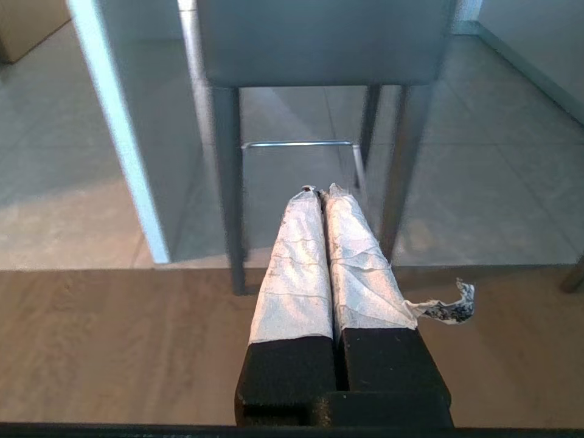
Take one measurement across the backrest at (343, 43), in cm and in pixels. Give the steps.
Actual size ≈ 36.0 cm
Opposite edges: (201, 43), (445, 43)
Size in pixels = 445 − 201 = 244 px
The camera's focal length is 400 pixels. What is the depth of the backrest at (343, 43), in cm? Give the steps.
Distance from the camera = focal length × actual size / size in pixels = 400 × 36.0 / 244 = 59.0 cm
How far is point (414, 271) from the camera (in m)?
1.04
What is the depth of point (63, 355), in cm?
85.7
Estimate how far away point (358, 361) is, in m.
0.08
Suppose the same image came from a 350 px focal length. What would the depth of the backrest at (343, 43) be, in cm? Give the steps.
Distance from the camera = focal length × actual size / size in pixels = 350 × 36.0 / 244 = 51.6 cm
